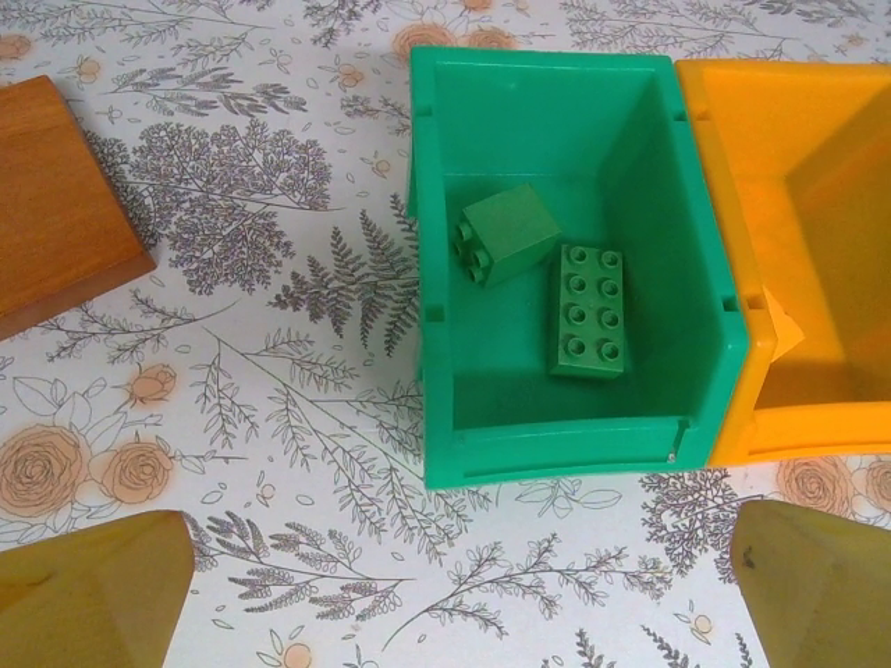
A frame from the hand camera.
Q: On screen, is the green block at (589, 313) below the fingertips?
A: no
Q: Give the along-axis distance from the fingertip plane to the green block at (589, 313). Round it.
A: approximately 0.17 metres
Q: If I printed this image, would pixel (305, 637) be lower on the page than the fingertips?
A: yes
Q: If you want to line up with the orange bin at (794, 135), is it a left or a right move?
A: right
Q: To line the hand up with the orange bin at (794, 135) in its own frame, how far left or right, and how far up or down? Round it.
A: right by 0.18 metres, up by 0.04 metres
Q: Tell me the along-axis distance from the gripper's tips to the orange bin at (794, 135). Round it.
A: approximately 0.24 metres
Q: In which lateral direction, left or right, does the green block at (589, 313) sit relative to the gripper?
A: right
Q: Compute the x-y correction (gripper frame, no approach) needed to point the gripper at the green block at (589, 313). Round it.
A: right by 0.06 metres, down by 0.03 metres
